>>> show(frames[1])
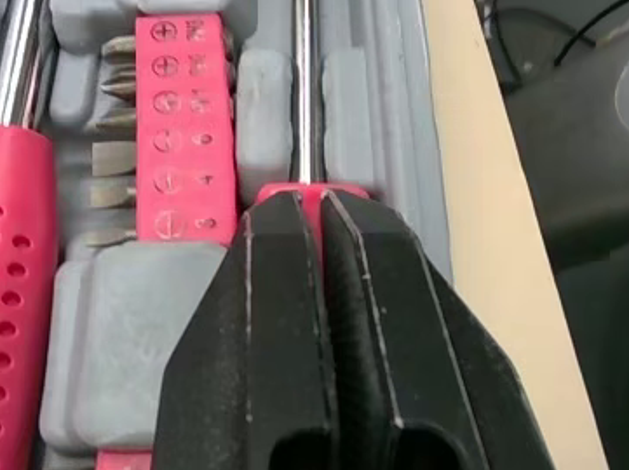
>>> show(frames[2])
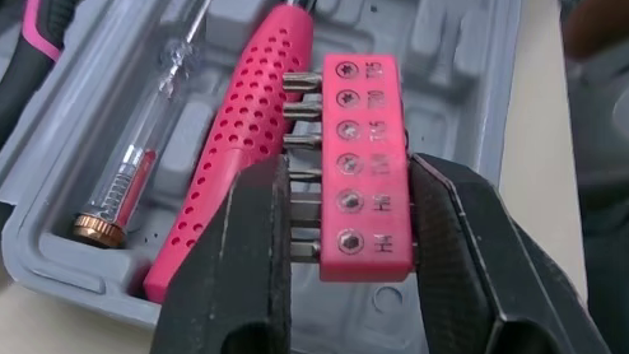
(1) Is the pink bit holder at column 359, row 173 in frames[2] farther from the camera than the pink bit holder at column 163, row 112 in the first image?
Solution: nope
